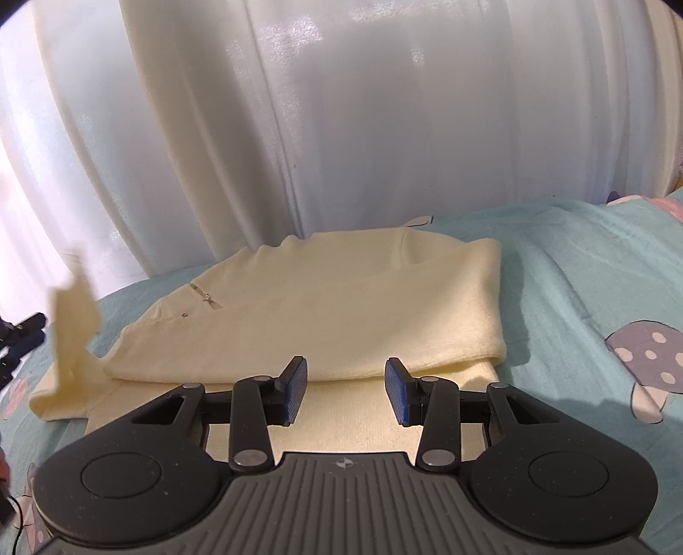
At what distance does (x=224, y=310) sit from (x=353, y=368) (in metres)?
0.19

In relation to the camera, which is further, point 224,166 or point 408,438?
point 224,166

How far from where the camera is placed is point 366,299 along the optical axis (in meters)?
0.28

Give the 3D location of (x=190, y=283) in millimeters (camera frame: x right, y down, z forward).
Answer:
(-215, -7, 400)

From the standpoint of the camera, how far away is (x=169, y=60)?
292 mm

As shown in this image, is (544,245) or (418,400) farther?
(544,245)

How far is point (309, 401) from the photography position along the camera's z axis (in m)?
0.21

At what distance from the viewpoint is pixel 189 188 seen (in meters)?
0.40

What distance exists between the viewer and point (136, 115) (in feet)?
1.11

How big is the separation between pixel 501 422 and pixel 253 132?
44.6 centimetres

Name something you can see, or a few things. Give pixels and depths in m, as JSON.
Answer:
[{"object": "cream sweater", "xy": [342, 308], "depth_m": 0.279}, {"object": "small zipper", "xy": [204, 296], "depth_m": 0.372}, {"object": "teal bedsheet", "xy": [576, 273], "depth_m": 0.230}]

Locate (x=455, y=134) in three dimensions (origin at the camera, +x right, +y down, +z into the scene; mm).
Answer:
(154, -219, 396)

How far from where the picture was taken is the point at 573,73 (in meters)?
0.29

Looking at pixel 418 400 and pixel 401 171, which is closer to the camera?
pixel 418 400

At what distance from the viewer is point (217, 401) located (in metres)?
0.09

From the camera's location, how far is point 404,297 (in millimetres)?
257

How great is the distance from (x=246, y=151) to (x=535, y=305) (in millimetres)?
401

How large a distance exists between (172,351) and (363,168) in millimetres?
346
